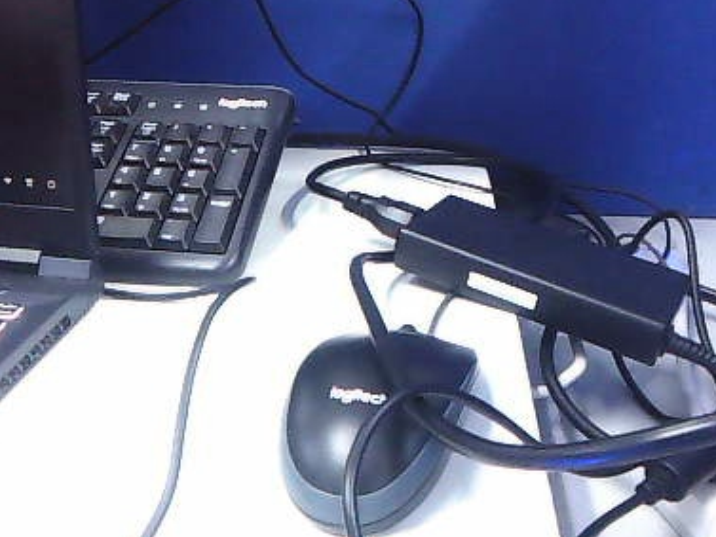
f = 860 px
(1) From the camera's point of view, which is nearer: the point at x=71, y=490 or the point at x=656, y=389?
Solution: The point at x=71, y=490
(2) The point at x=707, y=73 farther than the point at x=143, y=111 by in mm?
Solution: About 107 mm
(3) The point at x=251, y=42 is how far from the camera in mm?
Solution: About 633 mm
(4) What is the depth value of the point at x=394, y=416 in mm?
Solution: About 274 mm
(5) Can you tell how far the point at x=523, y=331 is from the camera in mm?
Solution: About 424 mm
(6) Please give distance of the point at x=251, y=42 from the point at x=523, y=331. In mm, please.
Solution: About 329 mm
